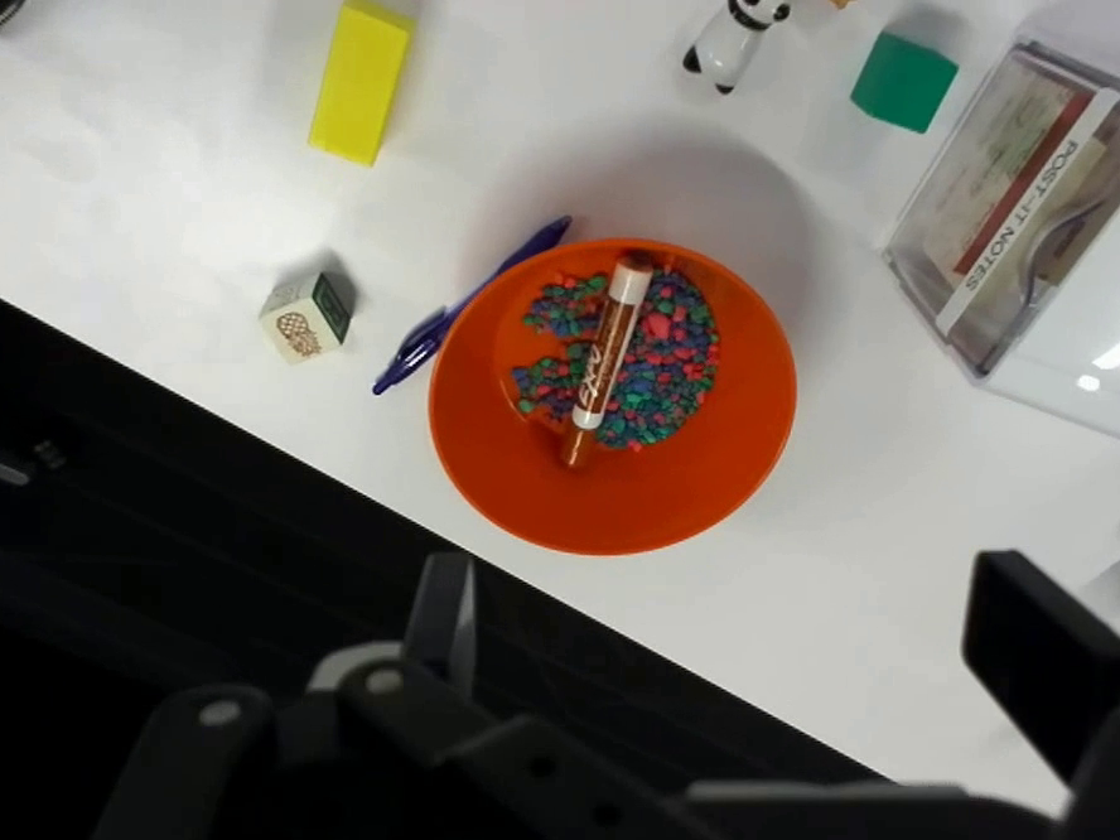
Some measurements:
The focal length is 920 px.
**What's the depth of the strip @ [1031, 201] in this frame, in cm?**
35.1 centimeters

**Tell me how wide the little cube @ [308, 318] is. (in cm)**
4.6 centimeters

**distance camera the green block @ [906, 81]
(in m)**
0.392 meters

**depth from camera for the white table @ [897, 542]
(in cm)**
57.6 centimeters

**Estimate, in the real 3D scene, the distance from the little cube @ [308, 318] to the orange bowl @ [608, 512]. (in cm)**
18.7 centimeters

